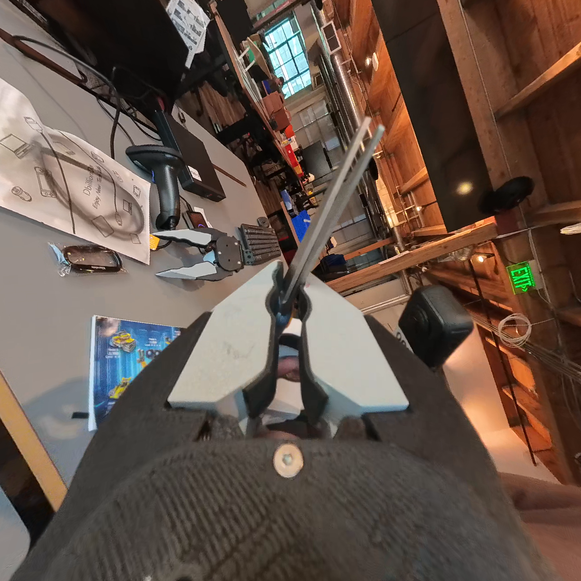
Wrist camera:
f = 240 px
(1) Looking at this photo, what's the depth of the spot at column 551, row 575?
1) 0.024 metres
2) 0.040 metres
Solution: 2
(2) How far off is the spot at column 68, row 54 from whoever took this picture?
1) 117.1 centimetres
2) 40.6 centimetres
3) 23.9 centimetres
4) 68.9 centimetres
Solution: 2
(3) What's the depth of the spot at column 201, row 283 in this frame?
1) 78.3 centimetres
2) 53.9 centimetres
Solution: 2
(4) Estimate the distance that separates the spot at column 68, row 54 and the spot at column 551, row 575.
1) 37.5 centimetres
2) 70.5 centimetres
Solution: 2
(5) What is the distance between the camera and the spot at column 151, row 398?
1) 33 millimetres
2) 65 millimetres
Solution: 2
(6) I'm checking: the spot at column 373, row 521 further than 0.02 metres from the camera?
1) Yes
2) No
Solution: 1
